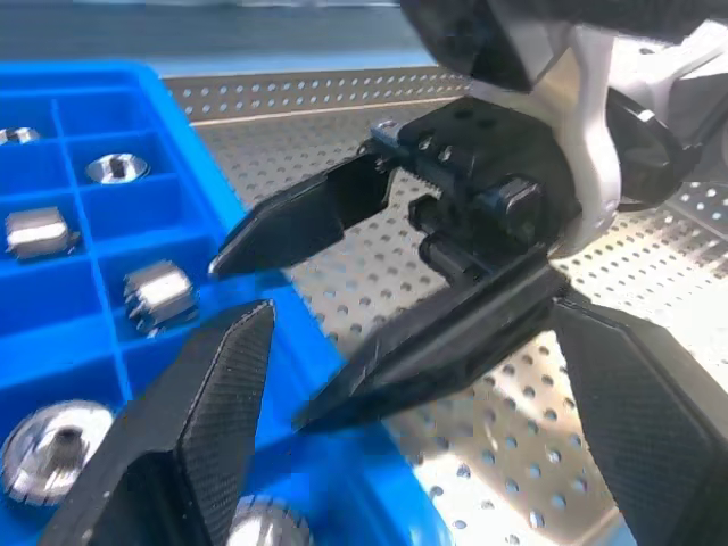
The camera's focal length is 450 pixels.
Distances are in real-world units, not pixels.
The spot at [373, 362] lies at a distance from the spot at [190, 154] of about 19.0 centimeters.
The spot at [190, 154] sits 24.3 centimeters from the camera.
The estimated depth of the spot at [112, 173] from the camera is 26.2 centimeters.
